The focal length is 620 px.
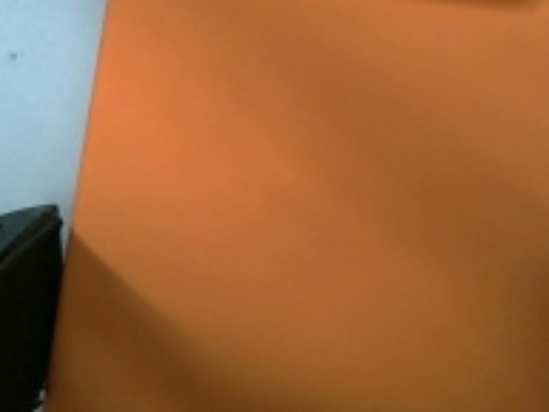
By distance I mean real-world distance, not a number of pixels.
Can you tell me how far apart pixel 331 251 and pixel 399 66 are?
0.027m

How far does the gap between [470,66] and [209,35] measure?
0.036 m

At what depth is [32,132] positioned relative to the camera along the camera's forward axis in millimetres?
102

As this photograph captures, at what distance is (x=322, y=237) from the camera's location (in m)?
0.082

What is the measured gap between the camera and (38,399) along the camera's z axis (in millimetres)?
79

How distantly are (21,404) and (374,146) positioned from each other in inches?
2.14

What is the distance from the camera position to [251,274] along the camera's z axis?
8.1 cm

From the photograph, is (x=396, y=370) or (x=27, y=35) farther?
(x=27, y=35)

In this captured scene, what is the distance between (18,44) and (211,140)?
0.148 ft

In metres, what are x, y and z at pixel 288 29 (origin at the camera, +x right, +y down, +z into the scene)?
(0.002, -0.024, 0.084)

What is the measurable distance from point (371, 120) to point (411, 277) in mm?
21

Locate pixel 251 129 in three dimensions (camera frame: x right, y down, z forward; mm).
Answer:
(-3, -10, 83)

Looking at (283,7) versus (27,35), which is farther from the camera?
(27,35)

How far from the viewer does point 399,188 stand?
0.082 m

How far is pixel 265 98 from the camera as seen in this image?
83 mm

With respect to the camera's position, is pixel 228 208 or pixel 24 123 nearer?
pixel 228 208

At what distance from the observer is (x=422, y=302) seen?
8.1 centimetres

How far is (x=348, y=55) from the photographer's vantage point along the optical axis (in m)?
0.083

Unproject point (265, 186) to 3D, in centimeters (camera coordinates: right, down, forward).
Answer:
(-0.1, -0.3, 8.2)

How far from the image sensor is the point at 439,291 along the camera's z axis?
8.1cm
